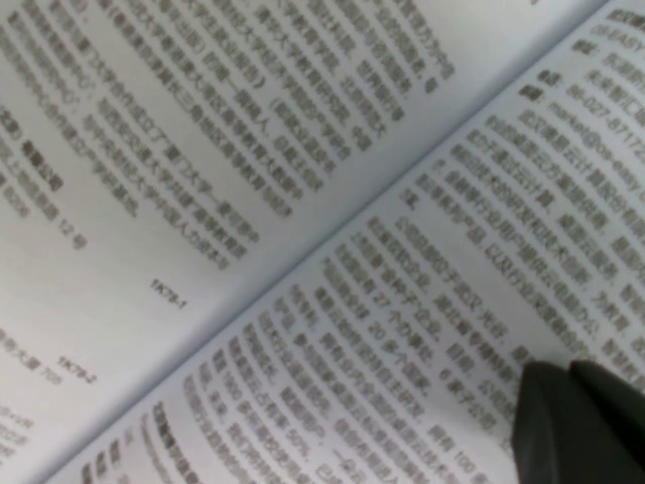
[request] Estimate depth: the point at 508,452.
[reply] Roughly 115 mm.
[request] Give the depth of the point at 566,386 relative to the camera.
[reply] Roughly 106 mm.
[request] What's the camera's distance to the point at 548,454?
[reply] Roughly 92 mm.
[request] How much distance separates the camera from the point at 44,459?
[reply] Roughly 144 mm.
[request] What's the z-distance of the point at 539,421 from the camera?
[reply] Roughly 102 mm.
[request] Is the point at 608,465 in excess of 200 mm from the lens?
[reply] Nope.
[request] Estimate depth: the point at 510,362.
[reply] Roughly 117 mm.
